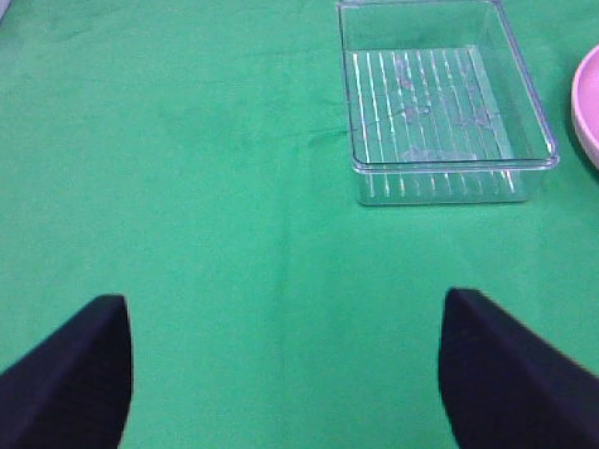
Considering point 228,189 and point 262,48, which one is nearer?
point 228,189

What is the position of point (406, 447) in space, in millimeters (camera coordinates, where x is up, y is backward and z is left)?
(-119, -350, -57)

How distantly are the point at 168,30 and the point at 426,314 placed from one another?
14.01 inches

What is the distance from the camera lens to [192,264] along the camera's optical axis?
0.418m

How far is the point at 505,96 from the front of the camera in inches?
19.15

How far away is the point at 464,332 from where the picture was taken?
109 millimetres

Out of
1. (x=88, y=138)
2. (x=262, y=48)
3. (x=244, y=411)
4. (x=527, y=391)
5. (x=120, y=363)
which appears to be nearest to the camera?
(x=527, y=391)

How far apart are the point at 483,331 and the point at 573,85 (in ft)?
1.399

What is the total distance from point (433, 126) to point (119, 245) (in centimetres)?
25.3

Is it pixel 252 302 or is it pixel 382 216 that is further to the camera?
pixel 382 216

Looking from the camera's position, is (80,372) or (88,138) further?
(88,138)

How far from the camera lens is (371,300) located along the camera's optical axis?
15.78 inches

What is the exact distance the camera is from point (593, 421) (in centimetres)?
7.7

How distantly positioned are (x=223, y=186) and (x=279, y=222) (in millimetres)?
54

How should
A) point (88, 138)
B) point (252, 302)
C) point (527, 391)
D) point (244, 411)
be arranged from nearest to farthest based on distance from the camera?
point (527, 391) → point (244, 411) → point (252, 302) → point (88, 138)

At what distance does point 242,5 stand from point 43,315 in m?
0.347

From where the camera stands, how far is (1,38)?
1.856 feet

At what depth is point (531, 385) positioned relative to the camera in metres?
0.087

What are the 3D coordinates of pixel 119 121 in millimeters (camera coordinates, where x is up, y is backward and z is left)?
(83, -498, 147)

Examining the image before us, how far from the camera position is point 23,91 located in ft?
1.711

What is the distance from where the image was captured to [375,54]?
0.541 metres

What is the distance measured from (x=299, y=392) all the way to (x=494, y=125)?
26.0 cm

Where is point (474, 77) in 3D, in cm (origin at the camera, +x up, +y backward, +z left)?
(12.4, -52.0, -14.7)
